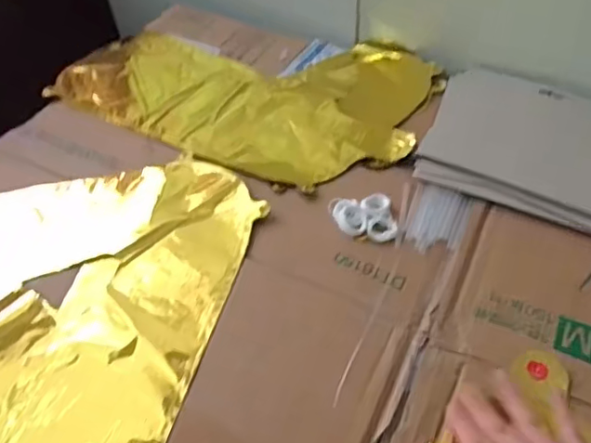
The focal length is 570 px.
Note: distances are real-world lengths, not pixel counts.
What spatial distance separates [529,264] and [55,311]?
39.7 centimetres

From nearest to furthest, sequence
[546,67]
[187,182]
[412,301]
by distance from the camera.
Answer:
[412,301] → [187,182] → [546,67]

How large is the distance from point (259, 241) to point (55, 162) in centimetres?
24.6

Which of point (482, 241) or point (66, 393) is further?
point (482, 241)

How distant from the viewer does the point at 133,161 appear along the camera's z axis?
59.8cm

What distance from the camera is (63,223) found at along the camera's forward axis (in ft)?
1.78

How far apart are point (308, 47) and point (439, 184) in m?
0.28

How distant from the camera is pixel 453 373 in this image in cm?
42.9

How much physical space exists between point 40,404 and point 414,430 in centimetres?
27.1

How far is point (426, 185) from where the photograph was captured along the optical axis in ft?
1.79

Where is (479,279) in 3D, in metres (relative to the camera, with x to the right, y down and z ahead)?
(0.157, 0.048, 0.478)

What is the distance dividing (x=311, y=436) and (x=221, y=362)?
0.287ft

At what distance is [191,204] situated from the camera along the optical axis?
537 millimetres

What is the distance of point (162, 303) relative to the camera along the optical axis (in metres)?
0.47

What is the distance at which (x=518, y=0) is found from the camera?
655 millimetres

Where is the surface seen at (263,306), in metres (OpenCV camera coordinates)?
(-0.024, 0.067, 0.471)

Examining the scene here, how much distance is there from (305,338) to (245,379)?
0.05 metres

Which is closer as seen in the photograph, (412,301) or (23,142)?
(412,301)

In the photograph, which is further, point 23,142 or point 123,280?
point 23,142

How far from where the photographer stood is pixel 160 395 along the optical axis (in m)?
0.43

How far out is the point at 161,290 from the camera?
1.579ft

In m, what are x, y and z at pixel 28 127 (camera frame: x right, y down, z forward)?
(-0.278, -0.100, 0.610)

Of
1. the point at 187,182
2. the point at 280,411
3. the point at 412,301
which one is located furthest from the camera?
the point at 187,182
